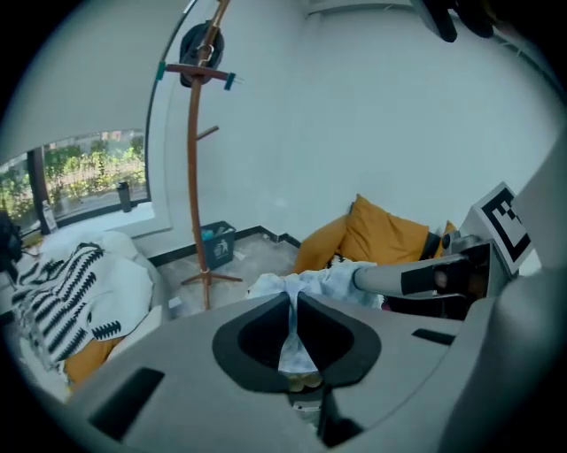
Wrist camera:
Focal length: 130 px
Query: Need the farther of point <187, 251> and point <186, 173> from the camera.
Result: Point <187, 251> is the farther one.
Query: Point to a small bin, then give the depth in cm. If it isn't there, say 'N/A'.
Result: <216, 243>, 80.5 centimeters
Query: Which of these two is further from the camera: point <217, 341>, point <240, 140>?
Result: Farther: point <240, 140>
Query: Give a pixel on a wooden coat stand, and its distance along the optical axis in cm. If it isn't there, say 'N/A'.
Result: <193, 160>, 36.9 centimeters
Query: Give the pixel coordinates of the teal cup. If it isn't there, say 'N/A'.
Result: N/A
